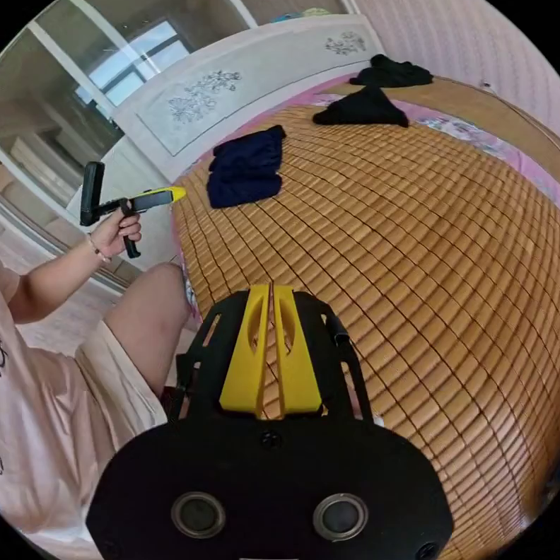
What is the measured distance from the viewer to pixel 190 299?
1.376 feet

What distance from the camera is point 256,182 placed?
497 millimetres

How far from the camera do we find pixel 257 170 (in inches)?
20.87

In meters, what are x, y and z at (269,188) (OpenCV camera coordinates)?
(-0.026, -0.234, 0.477)

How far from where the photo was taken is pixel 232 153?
581mm

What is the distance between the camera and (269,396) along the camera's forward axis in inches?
10.51

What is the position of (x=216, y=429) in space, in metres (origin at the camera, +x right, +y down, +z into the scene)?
(-0.017, 0.041, 0.044)

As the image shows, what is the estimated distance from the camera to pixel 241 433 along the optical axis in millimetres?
44

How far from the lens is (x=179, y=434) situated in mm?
41

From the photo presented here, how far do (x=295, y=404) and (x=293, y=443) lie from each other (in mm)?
16

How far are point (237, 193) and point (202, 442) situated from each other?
557 millimetres

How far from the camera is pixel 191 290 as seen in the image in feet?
1.42

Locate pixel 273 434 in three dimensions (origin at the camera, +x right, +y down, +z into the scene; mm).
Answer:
(-1, 42, 45)

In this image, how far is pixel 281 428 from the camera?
0.04 meters
